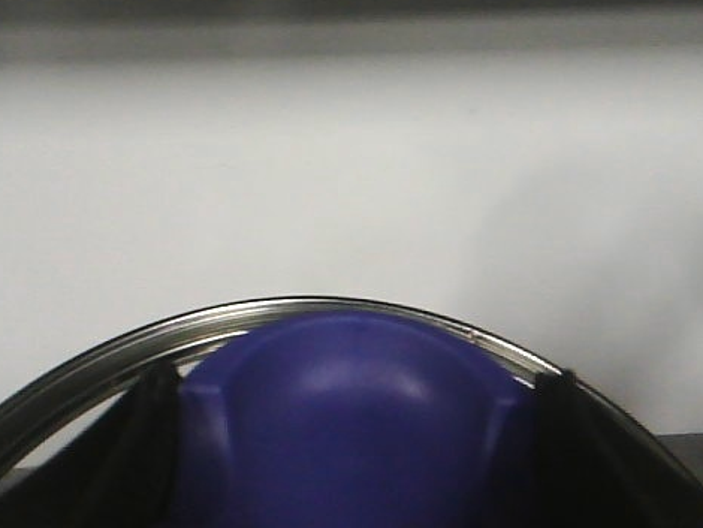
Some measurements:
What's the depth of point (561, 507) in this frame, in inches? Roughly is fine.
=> Approximately 4 in.
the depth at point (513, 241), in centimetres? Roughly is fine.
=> Approximately 41 cm.
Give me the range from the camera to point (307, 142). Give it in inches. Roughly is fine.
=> Approximately 15 in.
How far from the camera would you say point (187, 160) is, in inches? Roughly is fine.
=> Approximately 15 in.
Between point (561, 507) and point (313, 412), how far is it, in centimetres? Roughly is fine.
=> Approximately 4 cm.
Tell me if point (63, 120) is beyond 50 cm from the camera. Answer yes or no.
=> No.
